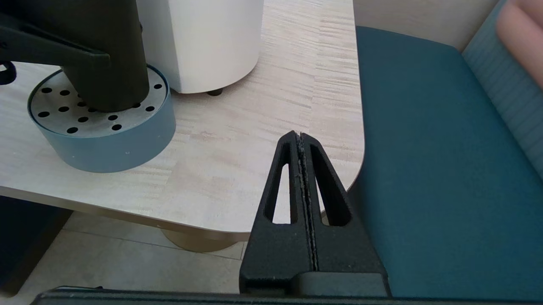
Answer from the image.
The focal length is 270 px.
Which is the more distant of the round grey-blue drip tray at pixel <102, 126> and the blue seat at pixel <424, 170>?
The blue seat

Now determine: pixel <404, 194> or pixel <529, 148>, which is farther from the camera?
Pixel <529, 148>

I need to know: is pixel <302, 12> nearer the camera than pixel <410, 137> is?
Yes

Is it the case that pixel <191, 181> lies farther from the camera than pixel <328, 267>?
Yes

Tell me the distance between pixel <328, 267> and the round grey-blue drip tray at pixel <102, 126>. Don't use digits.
Nine inches

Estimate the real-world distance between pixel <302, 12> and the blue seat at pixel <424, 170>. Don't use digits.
Nineteen inches

